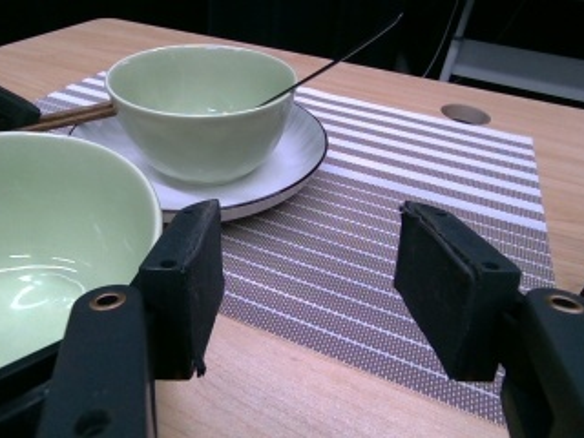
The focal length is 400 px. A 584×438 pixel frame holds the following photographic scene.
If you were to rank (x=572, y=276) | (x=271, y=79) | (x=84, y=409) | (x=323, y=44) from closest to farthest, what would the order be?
(x=84, y=409) → (x=572, y=276) → (x=271, y=79) → (x=323, y=44)

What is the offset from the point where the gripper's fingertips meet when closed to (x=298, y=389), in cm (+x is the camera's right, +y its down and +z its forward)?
(-0.2, 6.8, 6.0)

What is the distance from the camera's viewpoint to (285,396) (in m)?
0.170

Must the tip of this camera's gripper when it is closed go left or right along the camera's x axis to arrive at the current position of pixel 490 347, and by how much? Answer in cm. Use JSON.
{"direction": "right", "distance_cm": 3.4}

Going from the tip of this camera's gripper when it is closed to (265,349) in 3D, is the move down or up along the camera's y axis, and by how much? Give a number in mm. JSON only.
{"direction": "down", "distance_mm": 55}

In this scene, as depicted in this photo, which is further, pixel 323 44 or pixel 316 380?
pixel 323 44

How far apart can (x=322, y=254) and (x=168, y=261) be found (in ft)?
0.572

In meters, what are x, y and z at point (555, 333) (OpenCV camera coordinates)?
(0.041, 0.018, 0.063)

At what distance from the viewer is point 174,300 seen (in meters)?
0.068

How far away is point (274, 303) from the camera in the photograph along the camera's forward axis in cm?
20.9

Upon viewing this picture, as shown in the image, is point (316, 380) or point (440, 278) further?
point (316, 380)

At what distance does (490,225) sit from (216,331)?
0.643 ft

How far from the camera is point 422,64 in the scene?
1953 mm

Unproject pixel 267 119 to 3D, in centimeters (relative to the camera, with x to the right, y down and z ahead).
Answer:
(-1.4, -5.7, 22.9)

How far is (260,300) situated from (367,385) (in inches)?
2.66

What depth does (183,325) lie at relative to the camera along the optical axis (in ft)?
0.229

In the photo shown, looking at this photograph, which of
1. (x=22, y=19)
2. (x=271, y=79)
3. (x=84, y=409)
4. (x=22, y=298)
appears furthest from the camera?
(x=22, y=19)

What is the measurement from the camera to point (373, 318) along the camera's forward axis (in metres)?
0.206

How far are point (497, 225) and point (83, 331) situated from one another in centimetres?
27.6

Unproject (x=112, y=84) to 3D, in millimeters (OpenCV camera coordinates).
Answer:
(-111, -83, 240)

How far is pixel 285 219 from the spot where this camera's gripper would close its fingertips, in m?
0.149

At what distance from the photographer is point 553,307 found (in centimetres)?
6.9

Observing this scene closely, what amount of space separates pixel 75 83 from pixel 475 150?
40.2 cm

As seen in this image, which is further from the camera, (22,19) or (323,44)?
(323,44)

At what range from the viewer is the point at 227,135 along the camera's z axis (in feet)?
0.727

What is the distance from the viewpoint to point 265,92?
29.1 cm
